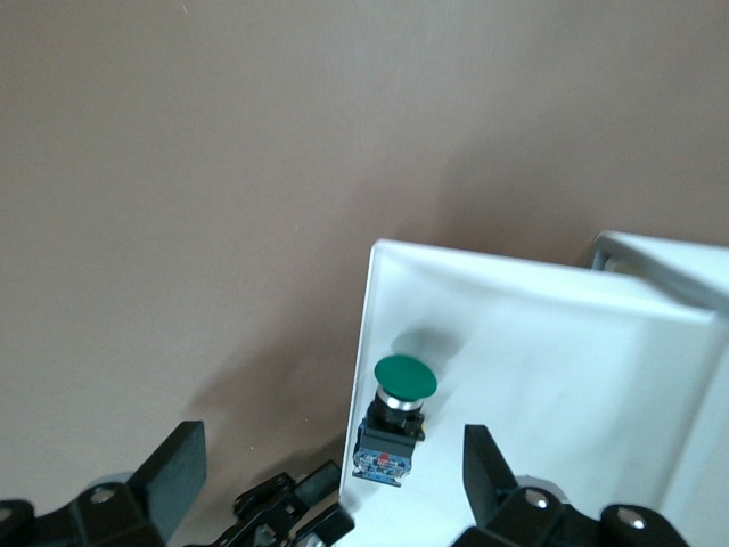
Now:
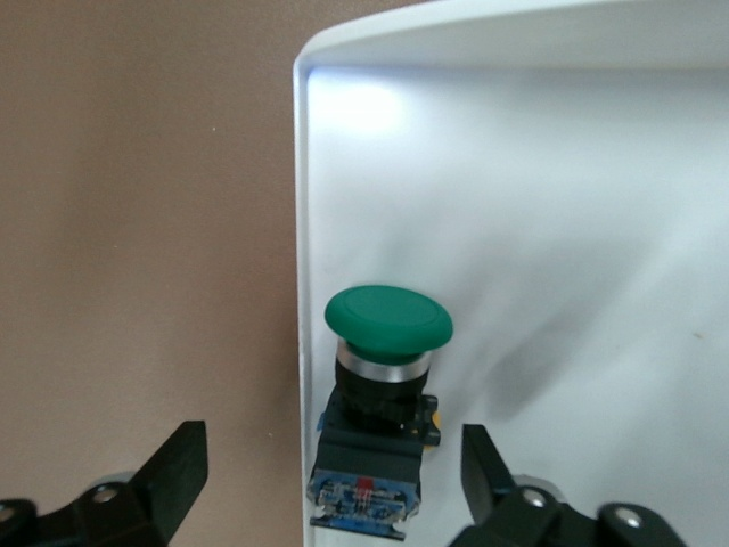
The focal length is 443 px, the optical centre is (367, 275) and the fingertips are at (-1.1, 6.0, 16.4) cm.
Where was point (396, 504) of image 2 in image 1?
[399, 468]
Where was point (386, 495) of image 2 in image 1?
[394, 463]
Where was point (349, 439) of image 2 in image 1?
[378, 435]
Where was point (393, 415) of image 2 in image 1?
[403, 425]
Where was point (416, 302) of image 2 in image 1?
[421, 371]
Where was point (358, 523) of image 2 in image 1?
[377, 476]
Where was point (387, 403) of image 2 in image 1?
[400, 419]
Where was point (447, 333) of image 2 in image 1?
[433, 389]
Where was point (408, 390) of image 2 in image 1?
[411, 414]
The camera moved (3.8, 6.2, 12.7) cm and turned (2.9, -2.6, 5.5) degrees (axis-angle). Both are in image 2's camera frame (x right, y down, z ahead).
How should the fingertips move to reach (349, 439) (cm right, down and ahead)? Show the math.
Match in image 1: (378, 435)
Lens distortion: small
Without the rotation = (378, 435) rotated by (-2.9, 2.6, -5.5) degrees = (415, 459)
Parallax in x = 415 − 349 = 66 px
Pixels from centre = 415 − 367 = 48 px
Depth = (focal length × move right − pixels from centre × move ahead) ÷ parallax = (443 × 3.8 − 48 × 12.7) ÷ 66 = (1683.4 − 609.6) ÷ 66 = 1073.8 ÷ 66 = 16.3 cm
Right of the camera = (x − centre x) × depth ÷ focal length = (349 − 367) × 16.3 ÷ 443 = -0.7 cm
Down from the camera = (y − centre y) × depth ÷ focal length = (439 − 275) × 16.3 ÷ 443 = 6.0 cm
From the fingertips = (right, down, depth) − fingertips = (-0.7, 6.0, 16.3) − (-1.1, 6.0, 16.4) = (0.4, 0.0, -0.1) cm
If I closed now, would that point be between the fingertips? yes
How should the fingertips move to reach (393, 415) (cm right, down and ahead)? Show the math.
Match in image 1: (403, 425)
Lens distortion: small
Without the rotation = (403, 425) rotated by (-2.9, 2.6, -5.5) degrees = (440, 446)
Parallax in x = 440 − 393 = 47 px
Pixels from centre = 440 − 367 = 73 px
Depth = (focal length × move right − pixels from centre × move ahead) ÷ parallax = (443 × 3.8 − 73 × 12.7) ÷ 47 = (1683.4 − 927.1) ÷ 47 = 756.3 ÷ 47 = 16.1 cm
Right of the camera = (x − centre x) × depth ÷ focal length = (393 − 367) × 16.1 ÷ 443 = 0.9 cm
Down from the camera = (y − centre y) × depth ÷ focal length = (415 − 275) × 16.1 ÷ 443 = 5.1 cm
From the fingertips = (right, down, depth) − fingertips = (0.9, 5.1, 16.1) − (-1.1, 6.0, 16.4) = (2.0, -0.9, -0.3) cm
If I closed now, would that point be between the fingertips? maybe
